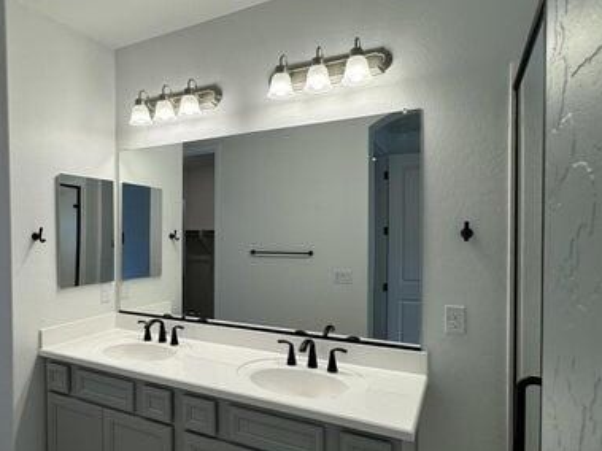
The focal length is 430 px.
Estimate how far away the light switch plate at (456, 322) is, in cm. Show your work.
Endpoints: (455, 305), (455, 335)
Real span ≈ 12.2 cm
Span in pixels = 335 − 305 = 30 px
Depth = focal length × real span ÷ span in pixels = 430 × 12.2 ÷ 30 = 174.9 cm
